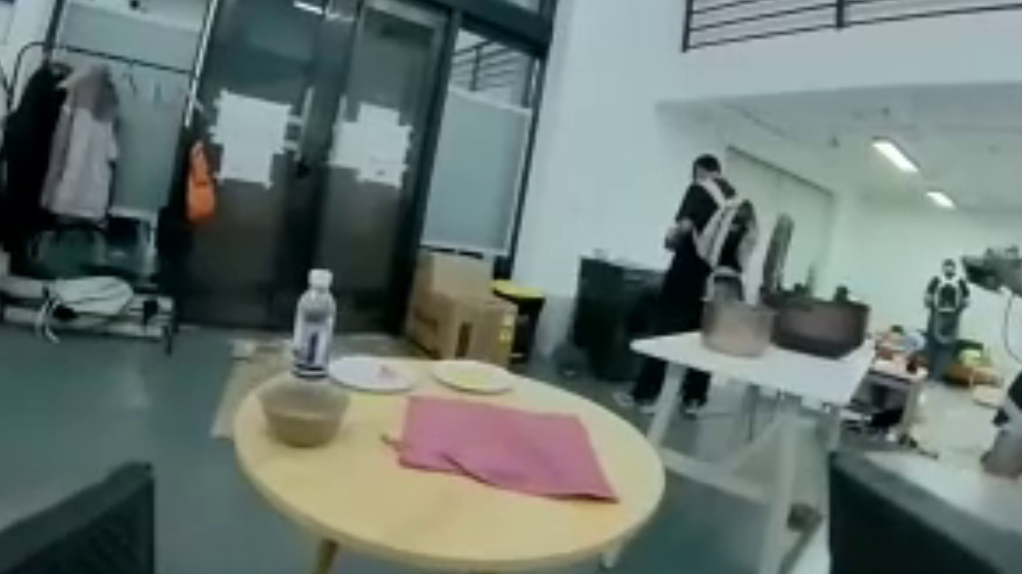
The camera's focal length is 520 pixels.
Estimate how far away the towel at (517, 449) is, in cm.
70.4
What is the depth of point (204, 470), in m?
1.565
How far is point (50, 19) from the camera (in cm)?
237.1
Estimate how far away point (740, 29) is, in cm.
435.6
